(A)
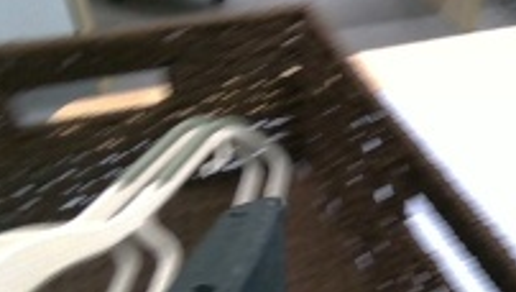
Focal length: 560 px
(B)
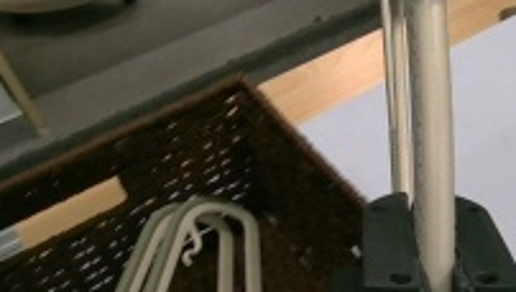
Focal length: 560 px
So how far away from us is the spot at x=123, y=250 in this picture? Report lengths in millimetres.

~378mm.

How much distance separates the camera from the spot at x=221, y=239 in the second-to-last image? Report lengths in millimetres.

~89mm.

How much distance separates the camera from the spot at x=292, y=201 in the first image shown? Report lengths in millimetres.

~373mm.

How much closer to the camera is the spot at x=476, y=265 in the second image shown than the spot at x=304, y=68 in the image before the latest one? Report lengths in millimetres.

276mm.

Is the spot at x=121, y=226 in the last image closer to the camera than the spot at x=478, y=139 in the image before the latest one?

Yes.

